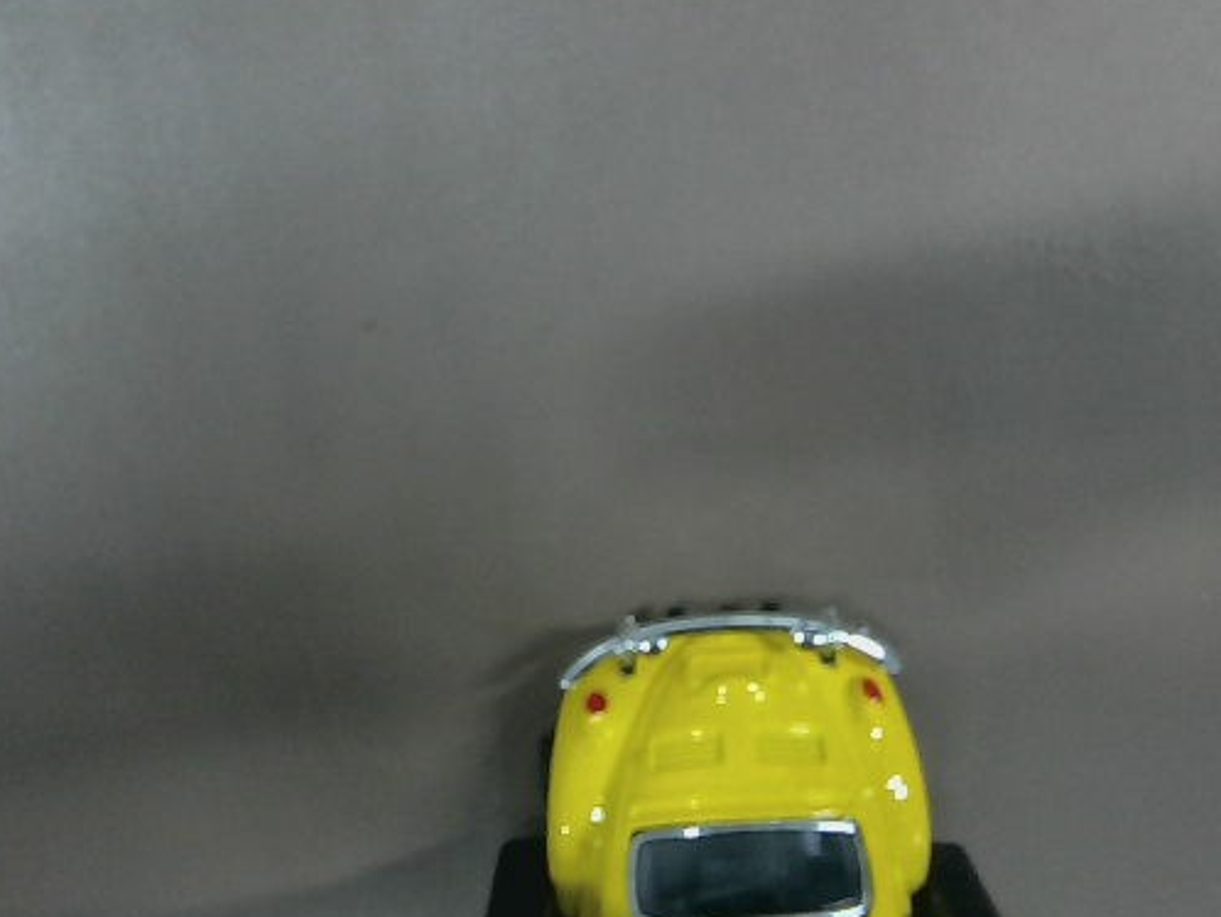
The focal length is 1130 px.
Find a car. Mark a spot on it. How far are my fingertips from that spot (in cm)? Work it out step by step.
Where the fingertips would meet: at (727, 909), depth ≈ 16.0 cm
Car: at (734, 864), depth ≈ 12.9 cm
Forward = object depth - fingertip depth = 12.9 - 16.0 = -3.1 cm
Right of the fingertips ≈ -0.1 cm
Down from the fingertips ≈ -1.7 cm
Straight-line distance = √(forward² + right² + down²) = √((-3.1)² + (-0.1)² + (-1.7)²) = 3.5 cm
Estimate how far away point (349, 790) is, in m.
0.157
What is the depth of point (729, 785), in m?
0.132
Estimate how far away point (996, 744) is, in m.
0.157
